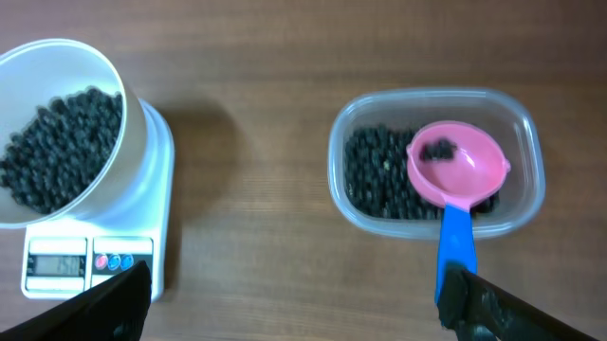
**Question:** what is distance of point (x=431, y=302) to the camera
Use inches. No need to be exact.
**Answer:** Maybe 11 in.

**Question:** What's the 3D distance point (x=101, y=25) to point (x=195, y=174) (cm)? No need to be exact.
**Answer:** 26 cm or so.

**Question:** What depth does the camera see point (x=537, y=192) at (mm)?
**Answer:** 228 mm from the camera.

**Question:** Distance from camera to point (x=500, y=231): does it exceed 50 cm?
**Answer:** no

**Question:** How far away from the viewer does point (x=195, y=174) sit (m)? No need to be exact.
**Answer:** Looks like 0.34 m.

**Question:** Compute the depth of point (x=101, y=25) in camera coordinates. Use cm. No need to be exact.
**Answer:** The camera is 40 cm from point (x=101, y=25).

